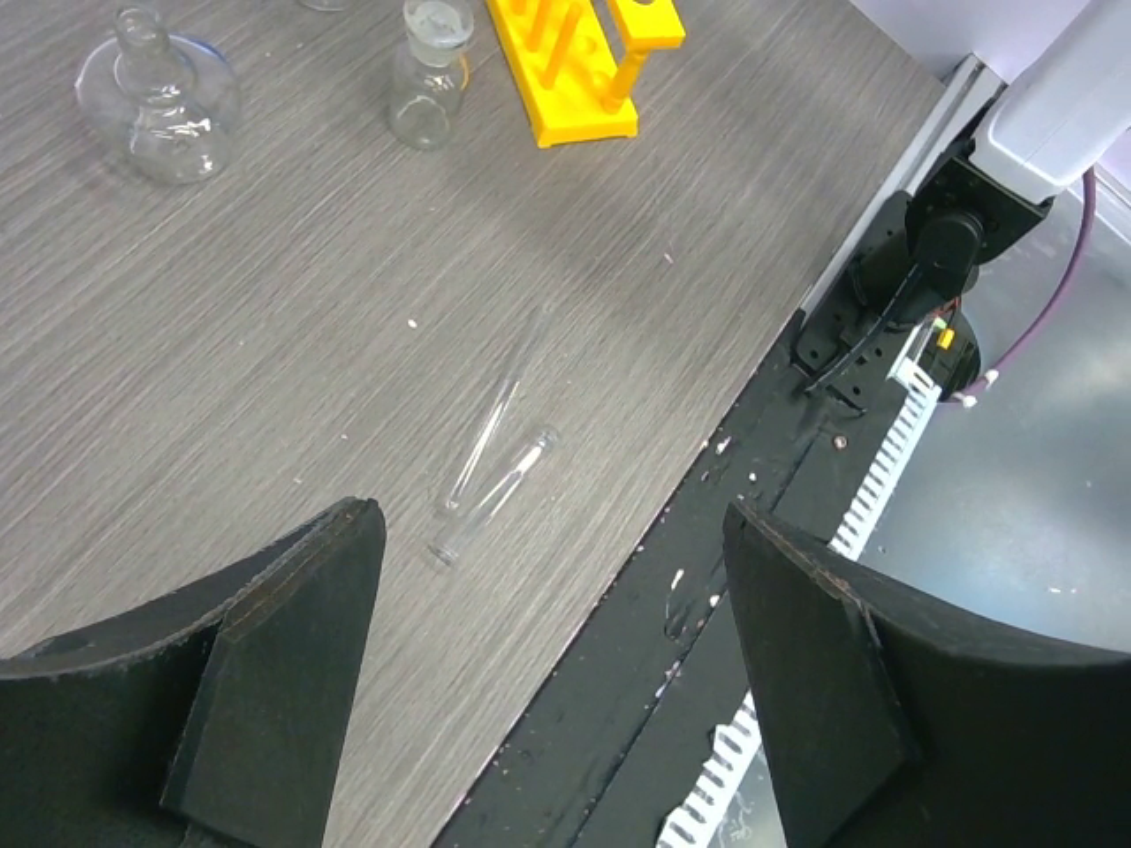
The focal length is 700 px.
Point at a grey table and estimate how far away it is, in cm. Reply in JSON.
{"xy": [265, 318], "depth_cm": 39.4}
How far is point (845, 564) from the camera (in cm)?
10.3
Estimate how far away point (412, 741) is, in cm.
35.6
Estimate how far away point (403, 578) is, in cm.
37.7
